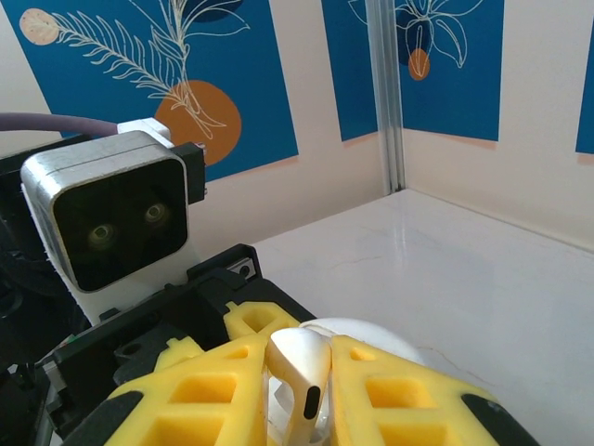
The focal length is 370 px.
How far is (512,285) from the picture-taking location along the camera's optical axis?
1.549 feet

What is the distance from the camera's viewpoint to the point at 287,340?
8.5cm

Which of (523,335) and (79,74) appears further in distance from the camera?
(79,74)

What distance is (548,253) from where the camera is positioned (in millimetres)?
519

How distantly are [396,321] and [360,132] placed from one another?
1.631ft

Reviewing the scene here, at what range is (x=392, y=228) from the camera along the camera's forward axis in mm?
679

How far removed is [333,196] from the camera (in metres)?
0.855

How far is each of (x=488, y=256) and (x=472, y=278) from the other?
0.206 ft

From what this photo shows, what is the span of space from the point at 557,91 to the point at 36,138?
31.16 inches

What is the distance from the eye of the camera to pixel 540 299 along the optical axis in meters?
0.440

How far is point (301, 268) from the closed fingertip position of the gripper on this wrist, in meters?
0.518

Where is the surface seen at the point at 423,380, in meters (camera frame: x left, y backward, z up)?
(-0.024, -0.068, -0.030)

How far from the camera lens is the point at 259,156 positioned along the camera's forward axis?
0.750m

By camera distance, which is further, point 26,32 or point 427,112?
point 427,112

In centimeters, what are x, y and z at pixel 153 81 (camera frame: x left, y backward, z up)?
(24.6, -62.9, 24.6)

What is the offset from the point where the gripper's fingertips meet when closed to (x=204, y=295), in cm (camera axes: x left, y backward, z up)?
(3.8, -5.2, 0.5)

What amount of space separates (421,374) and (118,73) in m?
0.684

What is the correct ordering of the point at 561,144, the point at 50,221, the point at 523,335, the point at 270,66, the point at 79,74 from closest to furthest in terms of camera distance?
the point at 50,221
the point at 523,335
the point at 561,144
the point at 79,74
the point at 270,66

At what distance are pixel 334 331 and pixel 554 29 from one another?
23.03 inches

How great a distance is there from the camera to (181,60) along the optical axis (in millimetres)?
636

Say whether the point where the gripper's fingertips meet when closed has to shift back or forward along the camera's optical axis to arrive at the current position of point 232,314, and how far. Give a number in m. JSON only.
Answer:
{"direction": "forward", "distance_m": 0.041}

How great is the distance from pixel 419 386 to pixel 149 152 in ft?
0.323

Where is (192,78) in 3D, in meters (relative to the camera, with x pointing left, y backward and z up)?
(0.185, -0.653, 0.259)

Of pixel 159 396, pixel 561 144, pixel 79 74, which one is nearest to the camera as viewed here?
pixel 159 396

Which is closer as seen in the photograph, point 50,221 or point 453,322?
point 50,221

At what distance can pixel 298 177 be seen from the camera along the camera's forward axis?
0.801 meters

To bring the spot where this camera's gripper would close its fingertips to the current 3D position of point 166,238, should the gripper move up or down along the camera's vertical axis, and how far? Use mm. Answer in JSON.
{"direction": "up", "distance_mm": 28}
